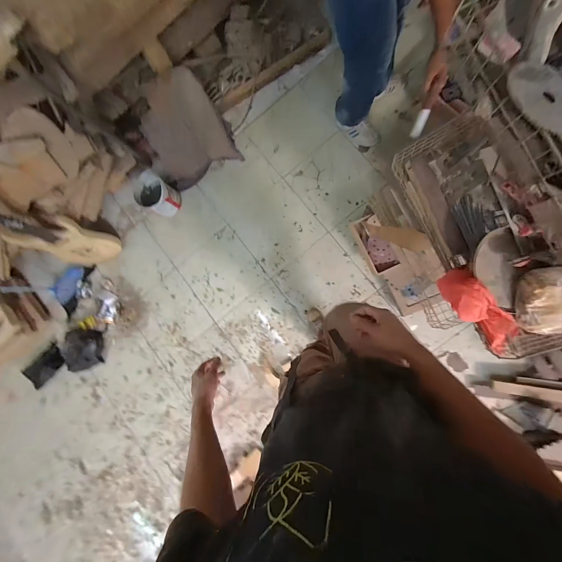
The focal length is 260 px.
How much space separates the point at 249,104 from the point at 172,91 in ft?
1.275

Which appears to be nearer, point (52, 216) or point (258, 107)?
point (52, 216)

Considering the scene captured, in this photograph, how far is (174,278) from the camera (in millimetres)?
1456

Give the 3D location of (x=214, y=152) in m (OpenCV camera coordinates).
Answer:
(-0.372, -0.715, 1.429)

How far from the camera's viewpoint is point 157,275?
147.5 centimetres

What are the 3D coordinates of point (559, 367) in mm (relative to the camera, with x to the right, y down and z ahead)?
(1188, 367, 1092)

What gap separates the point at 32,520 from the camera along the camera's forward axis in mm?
1333

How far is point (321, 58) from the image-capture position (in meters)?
1.334

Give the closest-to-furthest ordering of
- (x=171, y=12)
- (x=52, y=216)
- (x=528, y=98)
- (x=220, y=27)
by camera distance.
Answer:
(x=528, y=98) → (x=171, y=12) → (x=52, y=216) → (x=220, y=27)

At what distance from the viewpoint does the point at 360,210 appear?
131.5cm

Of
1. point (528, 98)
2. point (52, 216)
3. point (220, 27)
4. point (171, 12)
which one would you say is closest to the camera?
point (528, 98)

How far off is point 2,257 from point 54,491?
122.8 cm

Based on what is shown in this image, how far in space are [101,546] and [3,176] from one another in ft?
6.346

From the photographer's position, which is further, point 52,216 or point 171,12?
point 52,216

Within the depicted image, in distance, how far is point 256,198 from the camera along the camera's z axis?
142.9 centimetres

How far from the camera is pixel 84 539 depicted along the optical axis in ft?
4.517

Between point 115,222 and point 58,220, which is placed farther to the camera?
point 115,222

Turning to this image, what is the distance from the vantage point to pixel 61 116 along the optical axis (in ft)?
3.649

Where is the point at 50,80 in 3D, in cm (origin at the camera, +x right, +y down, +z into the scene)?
(-91.6, -79.8, 101.9)

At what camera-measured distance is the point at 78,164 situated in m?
1.168

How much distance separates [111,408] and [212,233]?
113.6cm

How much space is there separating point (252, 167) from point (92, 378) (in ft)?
4.851

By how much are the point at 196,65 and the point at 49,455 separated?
2222 mm
